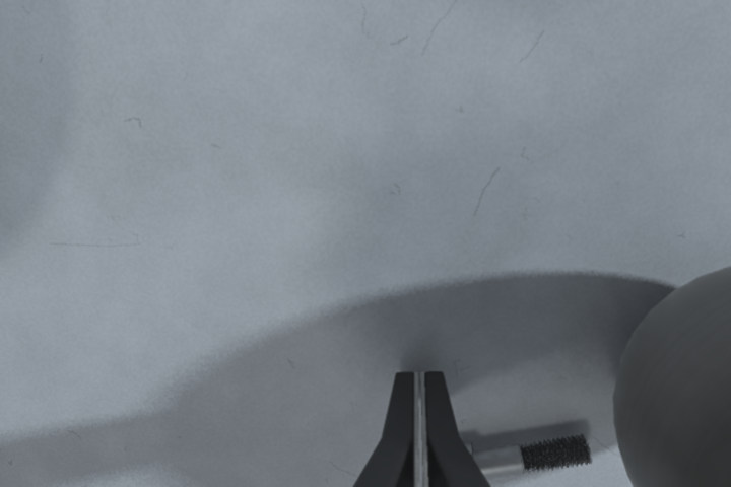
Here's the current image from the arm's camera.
In this wrist-cam shot, is the bolt right of the fingers? (yes/no) Answer: yes
In this wrist-cam shot, is point column 20, row 204 right of the fingers? (yes/no) Answer: no
In this wrist-cam shot, is point column 72, row 250 right of the fingers? (yes/no) Answer: no
In this wrist-cam shot, is point column 115, row 133 right of the fingers? (yes/no) Answer: no
how much up/down does the arm need to go, in the gripper's frame, to face the bolt straight on
(Unit: millimetres) Answer: Jog 17 millimetres down.
Along the approach direction, how far must the gripper still advance to reach point column 20, row 204? (Unit: millimetres) Answer: Still 7 millimetres.
